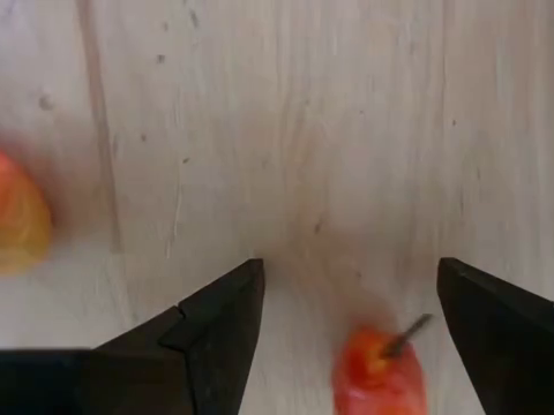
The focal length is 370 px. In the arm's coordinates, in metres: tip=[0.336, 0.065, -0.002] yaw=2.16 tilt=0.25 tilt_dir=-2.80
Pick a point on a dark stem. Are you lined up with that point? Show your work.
Dark stem: pixel (395, 347)
Spot straight below the gripper: (348, 270)
Error right in the image ≈ 0.013 m
Error up in the image ≈ -0.022 m
Image right, in the arm's axes = (cos(yaw), sin(yaw)) = (cos(2.16), sin(2.16)) = (-0.556, 0.831)
Image up, in the arm's axes = (-sin(yaw), cos(yaw)) = (-0.831, -0.556)
Move = error right · image right + error up · image up = 0.013 · (-0.556, 0.831) + (-0.022) · (-0.831, -0.556) = (0.011, 0.023) m
New position = tip + move = (0.336, 0.065) + (0.011, 0.023) = (0.347, 0.088) m
Length of the move = √(0.011² + 0.023²) = 0.025 m
Lined up (within 0.02 m)? 0.025 ≥ 0.02, so no
